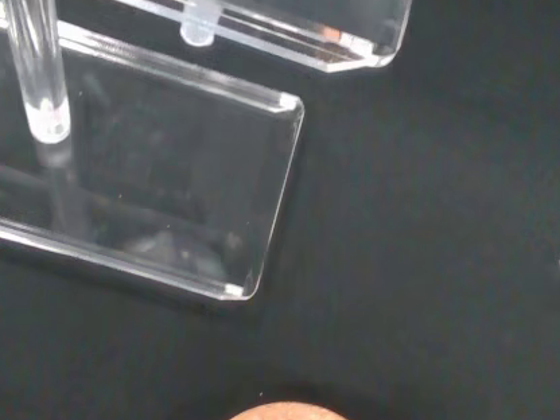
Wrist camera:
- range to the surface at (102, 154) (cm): 34
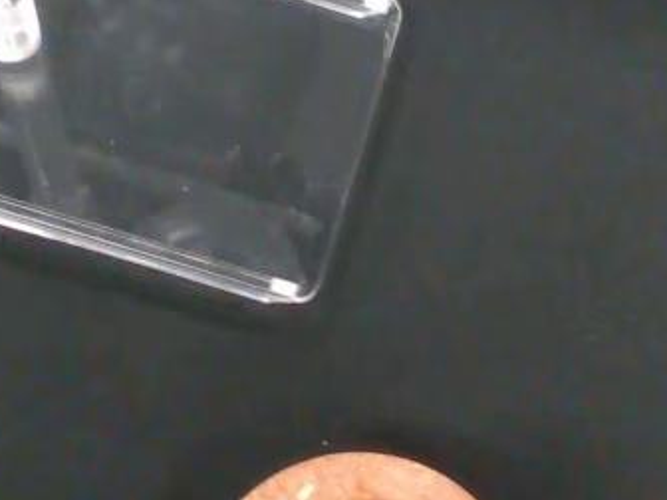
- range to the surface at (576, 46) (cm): 35
